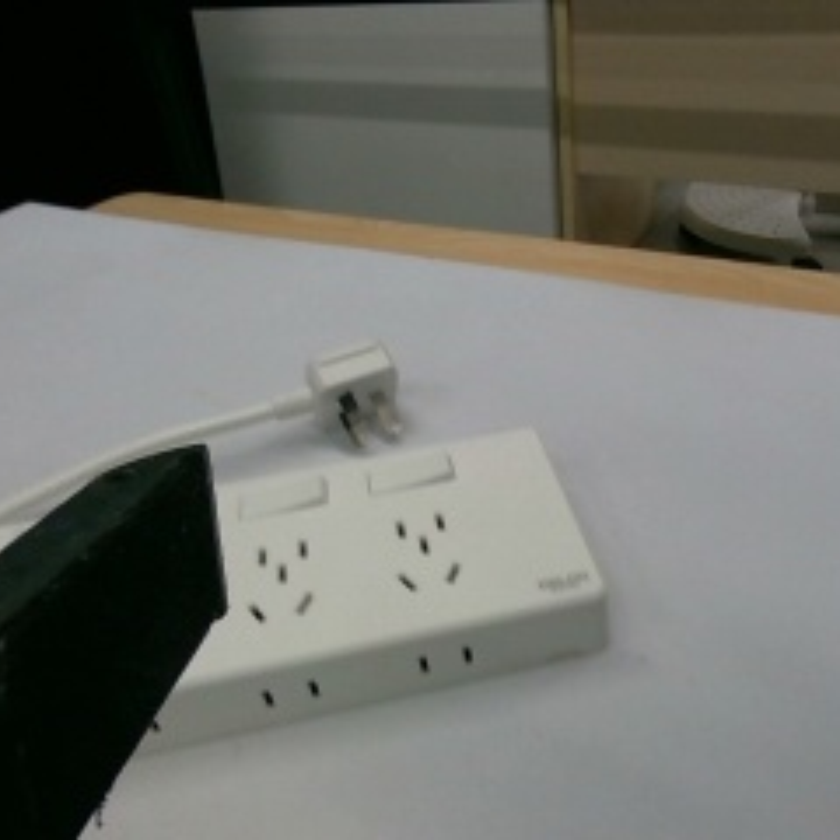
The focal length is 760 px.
[INFO] the plug at (351,376) real width (millimeters): 37
[INFO] closer one (the white power strip, the plug at (351,376)): white power strip
[INFO] distance the plug at (351,376) to the white power strip at (414,579) (millimeters): 114
